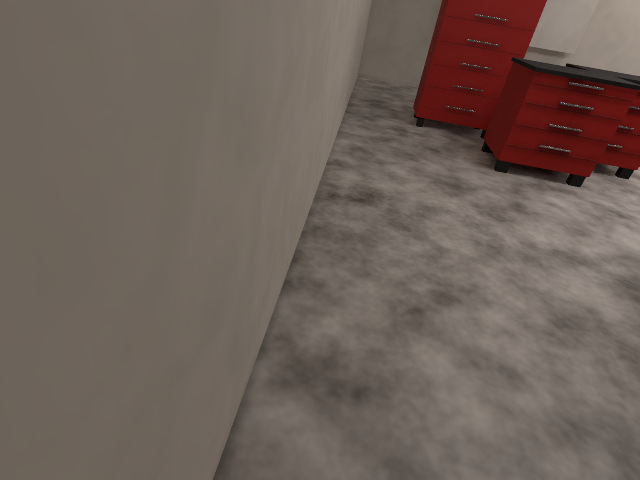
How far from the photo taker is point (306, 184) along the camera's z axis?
6.824 ft

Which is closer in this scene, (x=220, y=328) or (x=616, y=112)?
(x=220, y=328)

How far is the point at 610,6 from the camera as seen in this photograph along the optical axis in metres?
6.228

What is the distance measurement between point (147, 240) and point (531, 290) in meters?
2.278

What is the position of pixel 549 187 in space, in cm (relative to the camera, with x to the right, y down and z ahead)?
(223.7, -51.2, 370.2)

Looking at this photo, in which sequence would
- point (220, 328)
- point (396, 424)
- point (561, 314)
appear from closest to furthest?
point (220, 328), point (396, 424), point (561, 314)

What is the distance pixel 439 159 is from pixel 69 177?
13.019 ft

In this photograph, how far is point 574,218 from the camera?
316.1cm

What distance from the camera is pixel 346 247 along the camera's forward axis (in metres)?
2.290

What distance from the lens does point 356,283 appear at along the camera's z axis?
2016 millimetres

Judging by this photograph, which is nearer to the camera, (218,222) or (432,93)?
(218,222)

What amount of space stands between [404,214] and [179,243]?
2.377 metres

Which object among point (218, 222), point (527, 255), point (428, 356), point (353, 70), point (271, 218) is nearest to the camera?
point (218, 222)

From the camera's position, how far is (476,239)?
8.569 feet

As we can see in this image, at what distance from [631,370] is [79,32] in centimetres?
234.2

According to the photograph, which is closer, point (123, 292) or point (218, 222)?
point (123, 292)

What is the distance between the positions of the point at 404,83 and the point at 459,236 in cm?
557.0

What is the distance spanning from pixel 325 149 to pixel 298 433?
2.140 meters

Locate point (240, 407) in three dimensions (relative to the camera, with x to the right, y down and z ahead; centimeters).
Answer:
(-28.0, 59.0, 133.8)

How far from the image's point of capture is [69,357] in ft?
1.142

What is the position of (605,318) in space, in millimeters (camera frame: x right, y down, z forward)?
(1563, 430, 2080)

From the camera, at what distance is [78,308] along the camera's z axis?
34.7 centimetres

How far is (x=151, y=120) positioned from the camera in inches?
15.93
